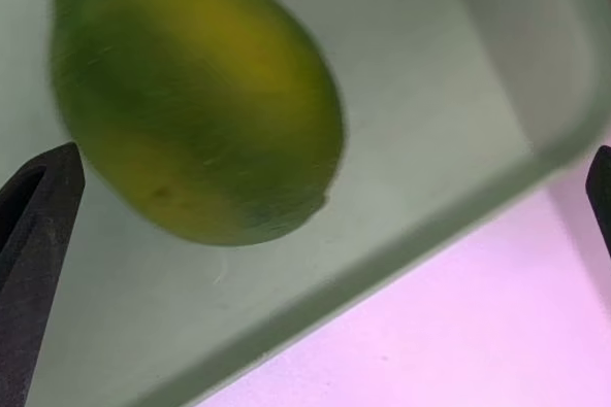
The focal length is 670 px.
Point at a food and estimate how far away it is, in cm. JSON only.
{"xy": [193, 83], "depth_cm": 14.6}
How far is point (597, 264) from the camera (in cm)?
25.3
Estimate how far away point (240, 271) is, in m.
0.224
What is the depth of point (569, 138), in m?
0.234
